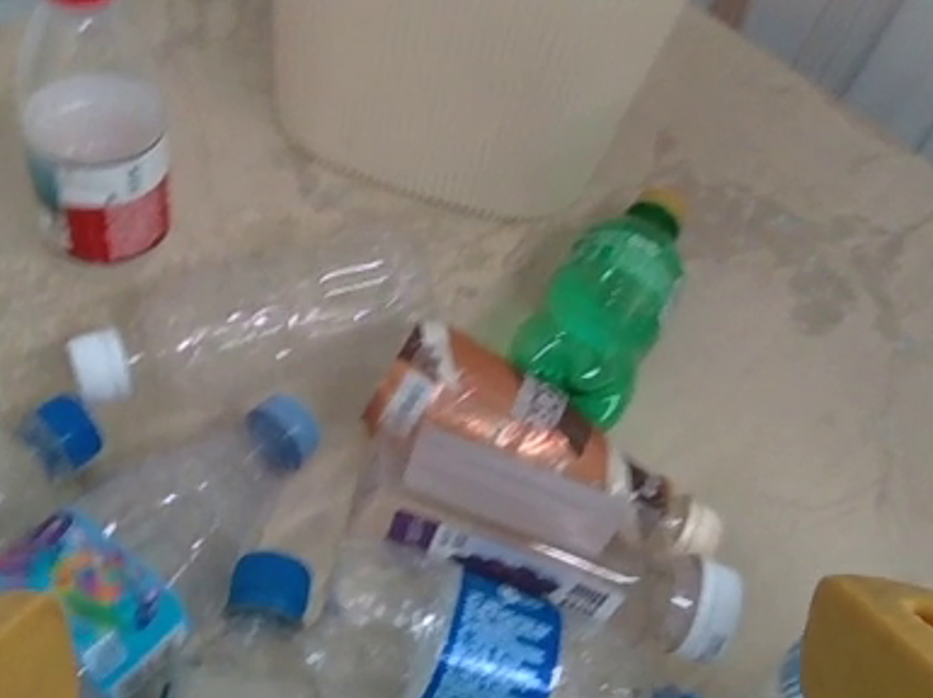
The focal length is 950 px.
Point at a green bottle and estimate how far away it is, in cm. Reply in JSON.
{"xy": [585, 345], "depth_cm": 44.0}
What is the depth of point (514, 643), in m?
0.336
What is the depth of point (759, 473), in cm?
47.1
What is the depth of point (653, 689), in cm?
36.6
